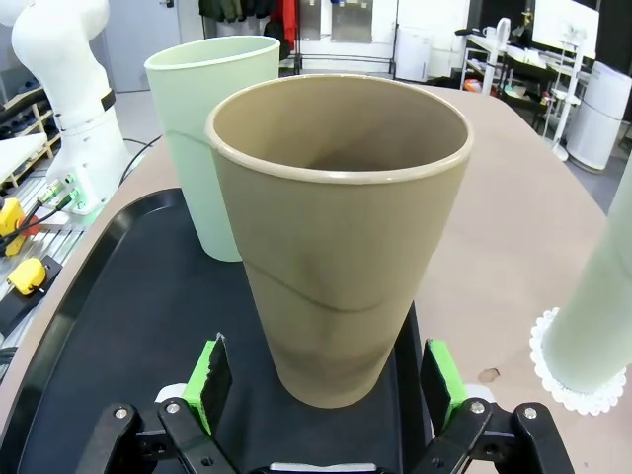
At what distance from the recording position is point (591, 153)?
6.943 feet

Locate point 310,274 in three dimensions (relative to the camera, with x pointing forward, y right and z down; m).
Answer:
(0.102, -0.002, 0.007)

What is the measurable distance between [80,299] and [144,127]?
9.098ft

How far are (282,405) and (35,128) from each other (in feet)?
10.063

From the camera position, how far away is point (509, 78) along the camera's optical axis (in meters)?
2.124

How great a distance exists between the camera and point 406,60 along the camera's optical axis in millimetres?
3251

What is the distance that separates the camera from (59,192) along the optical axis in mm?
518

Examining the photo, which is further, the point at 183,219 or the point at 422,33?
the point at 422,33

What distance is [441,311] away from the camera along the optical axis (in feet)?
0.810

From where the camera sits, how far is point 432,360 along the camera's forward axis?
11.9cm

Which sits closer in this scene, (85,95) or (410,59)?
(85,95)

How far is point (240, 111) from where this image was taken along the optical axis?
4.90 inches

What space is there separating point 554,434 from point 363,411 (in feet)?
0.437

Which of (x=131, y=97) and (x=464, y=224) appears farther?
(x=131, y=97)

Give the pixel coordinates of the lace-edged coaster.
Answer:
(555, 386)

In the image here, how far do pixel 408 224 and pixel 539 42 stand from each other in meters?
2.725

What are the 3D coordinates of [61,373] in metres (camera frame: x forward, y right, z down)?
(0.197, -0.181, 0.089)

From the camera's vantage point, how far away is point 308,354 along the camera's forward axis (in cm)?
14.3
